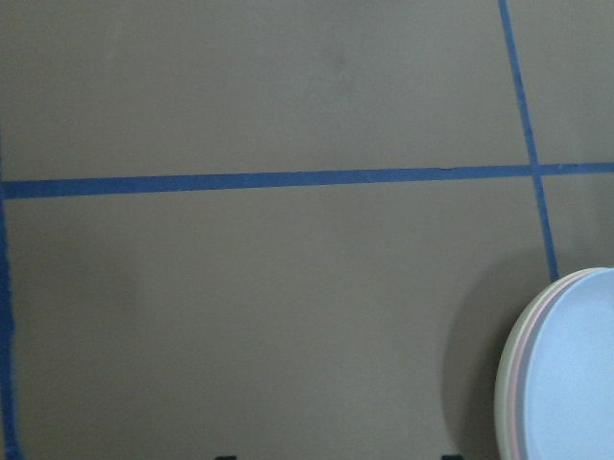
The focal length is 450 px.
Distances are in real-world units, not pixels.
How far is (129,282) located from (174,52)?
14.9cm

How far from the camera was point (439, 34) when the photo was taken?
0.37m

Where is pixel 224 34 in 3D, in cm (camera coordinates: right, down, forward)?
(-5.6, -13.4, 30.2)

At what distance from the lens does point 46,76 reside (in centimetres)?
25.9

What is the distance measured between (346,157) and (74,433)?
24.0cm

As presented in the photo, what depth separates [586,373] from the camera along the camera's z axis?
361 millimetres

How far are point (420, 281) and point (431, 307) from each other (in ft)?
0.07

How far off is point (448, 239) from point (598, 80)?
249 mm

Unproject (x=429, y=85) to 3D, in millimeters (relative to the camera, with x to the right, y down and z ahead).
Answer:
(98, -118, 359)

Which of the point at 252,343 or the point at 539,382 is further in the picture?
the point at 539,382

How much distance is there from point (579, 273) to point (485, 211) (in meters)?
0.09

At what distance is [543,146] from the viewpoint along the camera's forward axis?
396 mm

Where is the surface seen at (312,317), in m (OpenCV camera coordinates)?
(0.003, 0.057, 0.300)

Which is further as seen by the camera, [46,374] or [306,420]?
[306,420]

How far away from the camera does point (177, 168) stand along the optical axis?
280 mm

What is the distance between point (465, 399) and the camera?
33.4 cm

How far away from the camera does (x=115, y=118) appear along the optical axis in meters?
0.27

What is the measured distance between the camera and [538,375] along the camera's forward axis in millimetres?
342

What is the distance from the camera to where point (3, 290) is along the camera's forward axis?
23.8 centimetres

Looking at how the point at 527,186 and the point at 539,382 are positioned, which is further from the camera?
the point at 527,186

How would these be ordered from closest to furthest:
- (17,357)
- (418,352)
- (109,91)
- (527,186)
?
(17,357) → (109,91) → (418,352) → (527,186)

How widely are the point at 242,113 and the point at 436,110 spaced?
15.9 cm

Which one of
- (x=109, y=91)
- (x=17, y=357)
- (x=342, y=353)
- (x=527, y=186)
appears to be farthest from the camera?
(x=527, y=186)
